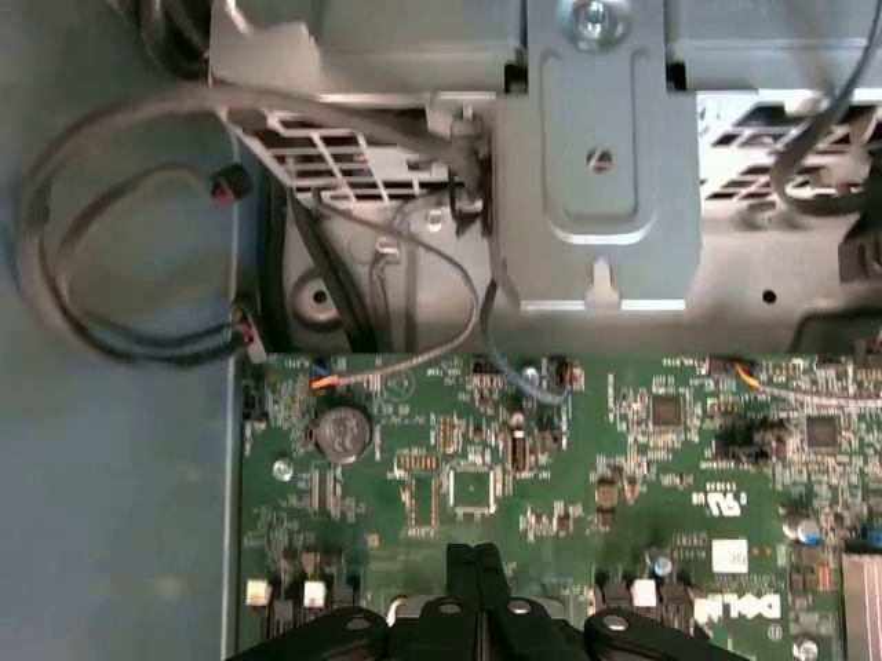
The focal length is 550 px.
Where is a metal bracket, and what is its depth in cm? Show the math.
Location: (596, 150)
Opposite edges: (494, 154), (696, 154)
Apparent span = 696 - 494 = 202 px
True span ≈ 4.9 cm
Depth = focal length * true span / apparent span = 550 * 4.9 / 202 = 13.3 cm
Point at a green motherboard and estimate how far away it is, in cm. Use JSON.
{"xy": [691, 496], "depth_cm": 20.4}
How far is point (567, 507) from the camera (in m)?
0.20
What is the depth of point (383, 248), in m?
0.23
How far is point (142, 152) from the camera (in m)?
0.14
